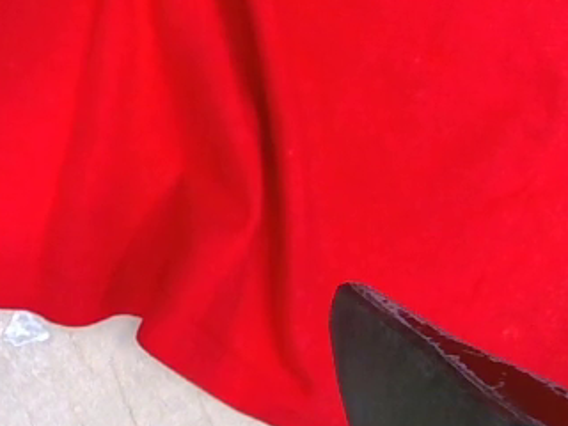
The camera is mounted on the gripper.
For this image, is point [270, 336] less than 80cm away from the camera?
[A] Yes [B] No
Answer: [A] Yes
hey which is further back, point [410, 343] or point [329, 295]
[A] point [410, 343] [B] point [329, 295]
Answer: [B] point [329, 295]
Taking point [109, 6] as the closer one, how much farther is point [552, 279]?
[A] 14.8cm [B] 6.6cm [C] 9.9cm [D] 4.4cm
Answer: [C] 9.9cm
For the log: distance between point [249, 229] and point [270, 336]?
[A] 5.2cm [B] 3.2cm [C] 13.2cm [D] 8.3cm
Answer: [A] 5.2cm
